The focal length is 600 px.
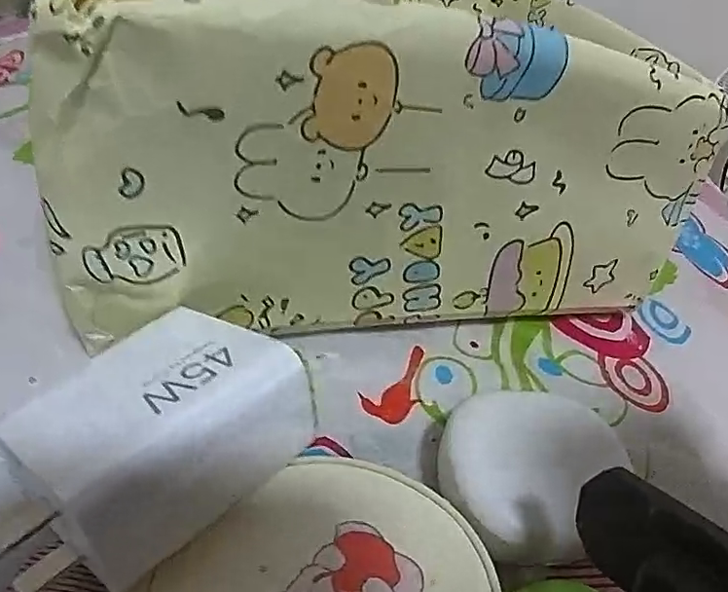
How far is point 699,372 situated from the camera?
0.212m

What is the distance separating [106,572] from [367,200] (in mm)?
102

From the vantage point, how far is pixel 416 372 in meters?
0.174

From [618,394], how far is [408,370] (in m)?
0.076

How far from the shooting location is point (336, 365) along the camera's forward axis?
17.1 cm

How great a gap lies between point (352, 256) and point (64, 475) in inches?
3.57

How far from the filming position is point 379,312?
6.96 inches

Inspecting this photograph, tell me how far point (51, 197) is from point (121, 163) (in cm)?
2.0

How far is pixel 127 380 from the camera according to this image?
119 millimetres

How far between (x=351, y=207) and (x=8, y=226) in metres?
0.137

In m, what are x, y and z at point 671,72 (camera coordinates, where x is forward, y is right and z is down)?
(0.149, 0.090, -0.069)

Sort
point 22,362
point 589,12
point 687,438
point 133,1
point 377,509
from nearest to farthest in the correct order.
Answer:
point 133,1 → point 377,509 → point 22,362 → point 687,438 → point 589,12

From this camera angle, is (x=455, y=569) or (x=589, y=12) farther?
(x=589, y=12)

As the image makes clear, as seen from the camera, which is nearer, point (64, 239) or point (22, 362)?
point (64, 239)

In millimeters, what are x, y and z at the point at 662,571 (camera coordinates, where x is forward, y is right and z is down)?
(75, 46, 37)

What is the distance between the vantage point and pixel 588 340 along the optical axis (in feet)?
0.681

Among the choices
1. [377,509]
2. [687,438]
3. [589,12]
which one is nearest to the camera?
[377,509]

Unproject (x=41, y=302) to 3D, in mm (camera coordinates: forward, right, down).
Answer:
(169, -100, -2)

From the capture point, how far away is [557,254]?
182 millimetres

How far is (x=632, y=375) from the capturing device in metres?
0.199

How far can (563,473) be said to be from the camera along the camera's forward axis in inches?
5.35

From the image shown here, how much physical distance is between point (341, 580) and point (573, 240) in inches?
4.90

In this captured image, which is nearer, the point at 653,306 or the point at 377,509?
the point at 377,509
